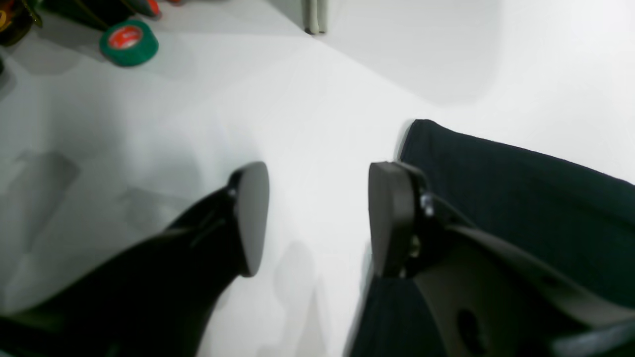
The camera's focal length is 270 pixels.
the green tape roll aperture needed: 5.8 centimetres
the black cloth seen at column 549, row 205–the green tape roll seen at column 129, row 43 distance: 43.8 centimetres
